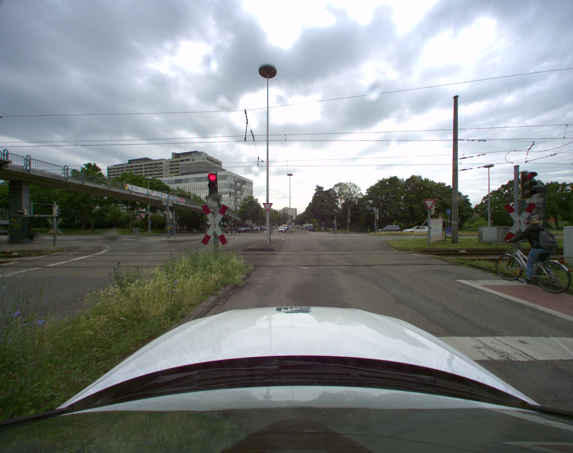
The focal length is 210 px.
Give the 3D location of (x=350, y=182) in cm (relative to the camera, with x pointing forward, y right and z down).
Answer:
(6627, 1861, -1316)

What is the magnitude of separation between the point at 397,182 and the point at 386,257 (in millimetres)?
49043

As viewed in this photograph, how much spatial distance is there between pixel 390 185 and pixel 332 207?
17087 mm

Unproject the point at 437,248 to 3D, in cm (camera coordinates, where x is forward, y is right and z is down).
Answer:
(1421, 974, 153)

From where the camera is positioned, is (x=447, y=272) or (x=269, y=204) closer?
(x=447, y=272)

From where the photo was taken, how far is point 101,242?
19781 millimetres

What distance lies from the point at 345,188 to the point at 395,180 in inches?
753

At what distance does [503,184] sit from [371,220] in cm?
3246

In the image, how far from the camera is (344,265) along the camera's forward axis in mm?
8214

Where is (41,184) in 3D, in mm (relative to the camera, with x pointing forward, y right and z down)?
(18745, -21821, -3545)

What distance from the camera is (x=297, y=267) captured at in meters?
7.91

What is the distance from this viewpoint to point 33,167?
17332 millimetres

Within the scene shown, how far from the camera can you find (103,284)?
18.4 feet

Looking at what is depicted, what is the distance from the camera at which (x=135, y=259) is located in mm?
10263

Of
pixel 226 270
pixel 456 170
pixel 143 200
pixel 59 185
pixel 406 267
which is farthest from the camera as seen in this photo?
pixel 143 200

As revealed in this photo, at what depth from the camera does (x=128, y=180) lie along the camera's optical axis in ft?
152

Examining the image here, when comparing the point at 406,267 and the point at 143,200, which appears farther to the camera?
the point at 143,200

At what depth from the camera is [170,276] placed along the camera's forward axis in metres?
4.02

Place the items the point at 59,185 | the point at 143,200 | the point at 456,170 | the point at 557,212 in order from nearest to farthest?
the point at 456,170 < the point at 59,185 < the point at 143,200 < the point at 557,212

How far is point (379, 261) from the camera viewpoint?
9145 millimetres

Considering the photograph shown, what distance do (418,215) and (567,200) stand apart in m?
35.5

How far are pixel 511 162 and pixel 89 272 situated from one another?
69.4 feet
